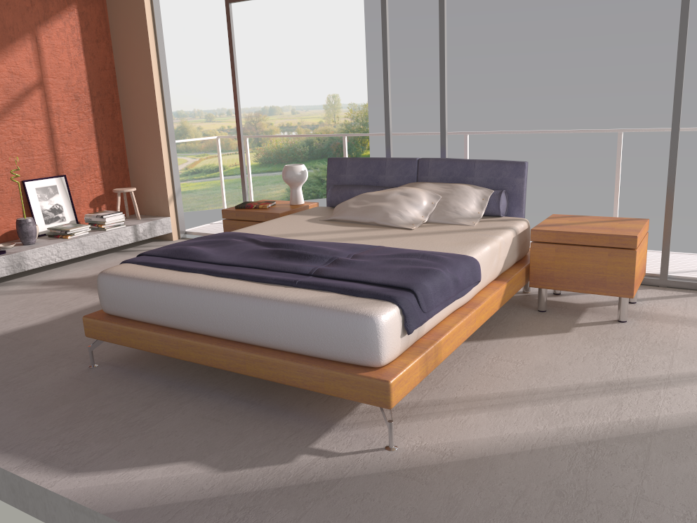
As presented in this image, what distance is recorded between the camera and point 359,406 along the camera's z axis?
2.96 meters

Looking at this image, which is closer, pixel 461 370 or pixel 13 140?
pixel 461 370

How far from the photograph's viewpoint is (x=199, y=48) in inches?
881

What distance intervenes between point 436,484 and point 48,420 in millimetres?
1878

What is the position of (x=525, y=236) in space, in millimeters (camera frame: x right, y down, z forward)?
(1194, -166, 4197)

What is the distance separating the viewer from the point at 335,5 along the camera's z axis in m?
23.6

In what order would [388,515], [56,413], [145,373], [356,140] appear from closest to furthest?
[388,515], [56,413], [145,373], [356,140]

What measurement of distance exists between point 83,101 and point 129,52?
28.2 inches

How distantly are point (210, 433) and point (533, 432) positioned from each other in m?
1.41

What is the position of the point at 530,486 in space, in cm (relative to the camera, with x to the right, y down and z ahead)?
(67, 83, 230)

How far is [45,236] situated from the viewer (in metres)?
6.07

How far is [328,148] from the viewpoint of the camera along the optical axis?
974 inches

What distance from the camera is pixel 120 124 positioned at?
271 inches

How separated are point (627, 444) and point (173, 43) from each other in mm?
22504

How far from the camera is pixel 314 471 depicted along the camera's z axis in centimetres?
246

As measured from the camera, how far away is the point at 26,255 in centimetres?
550

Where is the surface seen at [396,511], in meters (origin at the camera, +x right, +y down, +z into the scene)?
(0.17, 0.88, 2.20)

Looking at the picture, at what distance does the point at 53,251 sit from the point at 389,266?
12.8 ft

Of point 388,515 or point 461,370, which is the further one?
point 461,370

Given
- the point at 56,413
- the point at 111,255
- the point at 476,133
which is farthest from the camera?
the point at 111,255

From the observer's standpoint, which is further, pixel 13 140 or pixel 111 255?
pixel 111 255

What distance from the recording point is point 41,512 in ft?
8.21

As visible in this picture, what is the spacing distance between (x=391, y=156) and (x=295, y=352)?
2.97 meters
